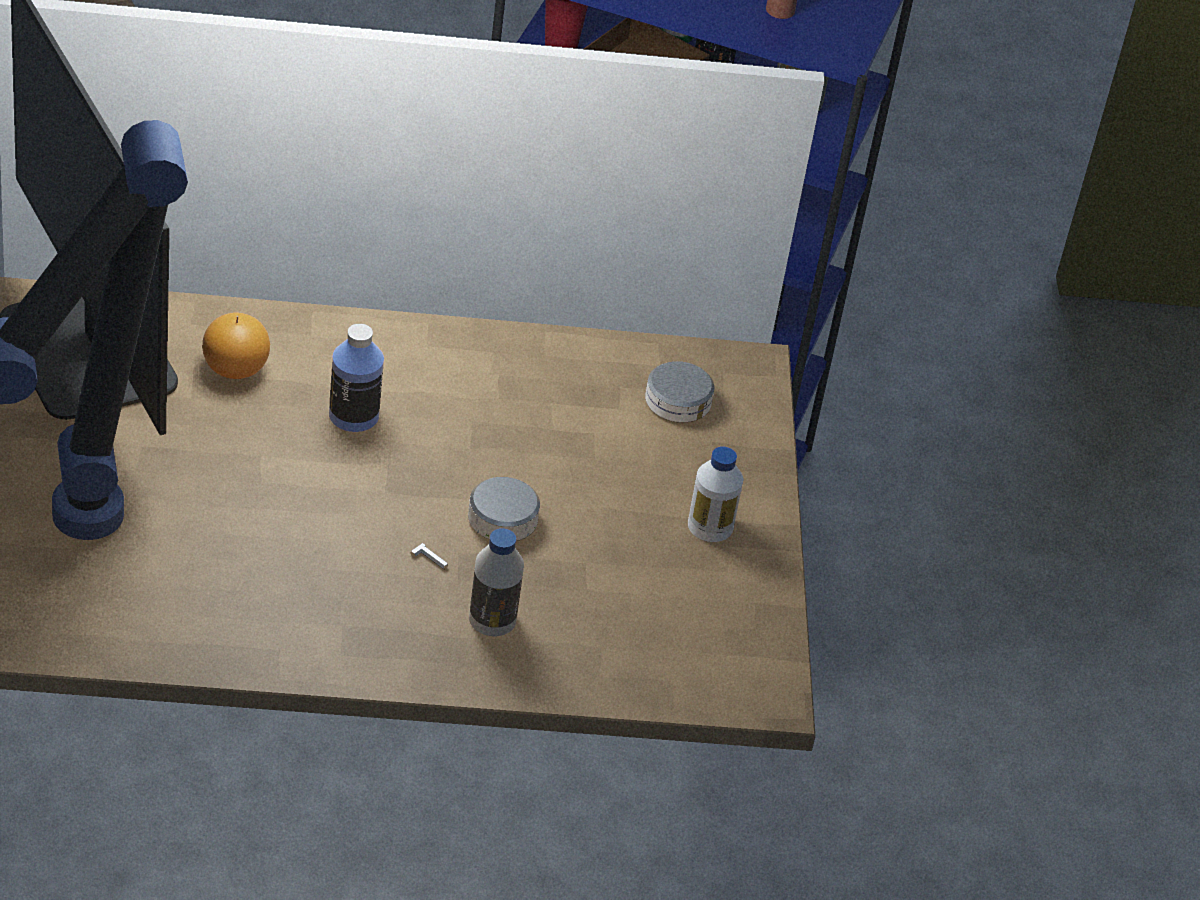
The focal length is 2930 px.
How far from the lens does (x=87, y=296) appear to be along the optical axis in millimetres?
3600

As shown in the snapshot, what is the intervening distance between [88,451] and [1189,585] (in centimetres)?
226.3

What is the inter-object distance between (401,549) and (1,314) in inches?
24.73

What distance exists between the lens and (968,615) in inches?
191.06

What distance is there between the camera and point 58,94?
11.458 feet

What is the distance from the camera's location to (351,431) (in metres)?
3.629

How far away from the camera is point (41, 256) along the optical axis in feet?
13.129

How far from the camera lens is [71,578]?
11.150ft

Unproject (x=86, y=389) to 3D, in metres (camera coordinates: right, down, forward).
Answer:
(-0.581, -0.068, 3.317)

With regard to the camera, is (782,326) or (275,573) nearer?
(275,573)

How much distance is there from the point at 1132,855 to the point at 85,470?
191.7 centimetres

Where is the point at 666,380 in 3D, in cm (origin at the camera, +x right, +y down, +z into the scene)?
(8.4, -8.8, 371.2)

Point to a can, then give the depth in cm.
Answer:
(679, 391), 370.0 cm

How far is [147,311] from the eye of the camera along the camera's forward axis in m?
3.380

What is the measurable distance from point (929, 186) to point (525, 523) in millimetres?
2374

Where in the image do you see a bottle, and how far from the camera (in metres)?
(496, 585), 3.349 metres

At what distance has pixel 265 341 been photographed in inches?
143.53

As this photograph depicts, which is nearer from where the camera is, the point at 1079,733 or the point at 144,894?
the point at 144,894

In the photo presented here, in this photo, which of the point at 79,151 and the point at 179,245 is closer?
the point at 79,151
